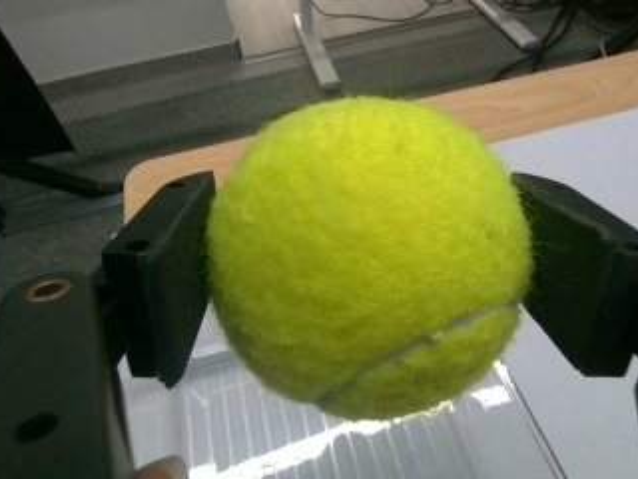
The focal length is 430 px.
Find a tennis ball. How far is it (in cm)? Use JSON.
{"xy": [369, 254], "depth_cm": 7.6}
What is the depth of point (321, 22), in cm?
187.0
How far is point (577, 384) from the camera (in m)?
0.242
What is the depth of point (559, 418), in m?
0.232
